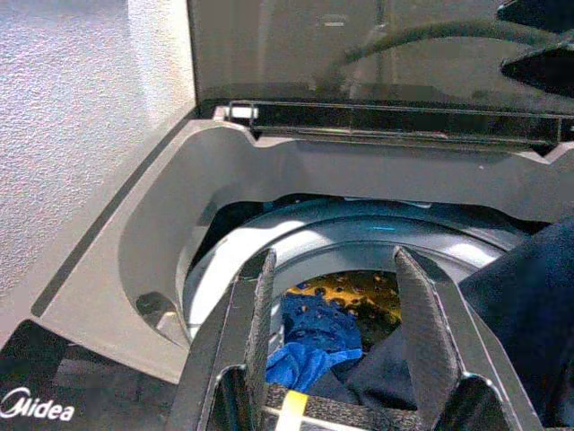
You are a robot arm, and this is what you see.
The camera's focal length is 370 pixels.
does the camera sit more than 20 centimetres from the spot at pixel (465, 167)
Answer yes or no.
Yes

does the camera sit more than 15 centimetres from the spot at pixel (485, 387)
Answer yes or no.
No

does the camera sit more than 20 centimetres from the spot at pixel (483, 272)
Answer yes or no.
Yes

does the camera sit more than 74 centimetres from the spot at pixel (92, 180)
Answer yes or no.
No

